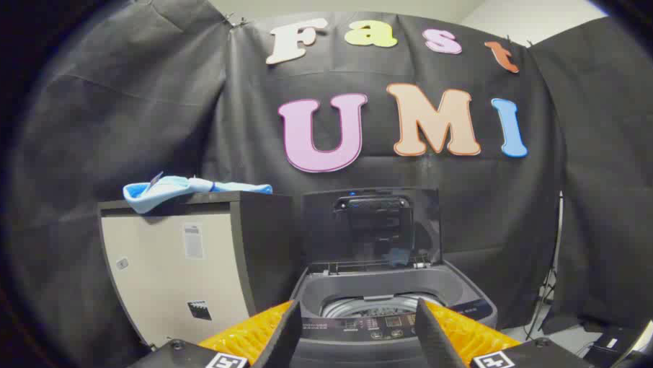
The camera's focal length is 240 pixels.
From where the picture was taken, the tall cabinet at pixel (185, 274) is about 0.307 m away.
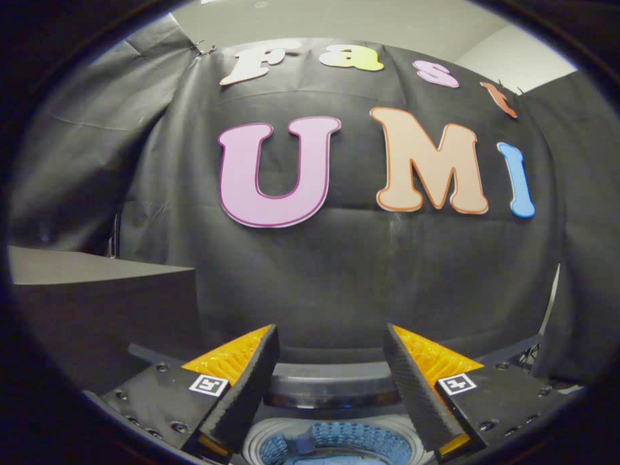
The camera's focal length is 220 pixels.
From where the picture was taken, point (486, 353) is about 0.339 m away.
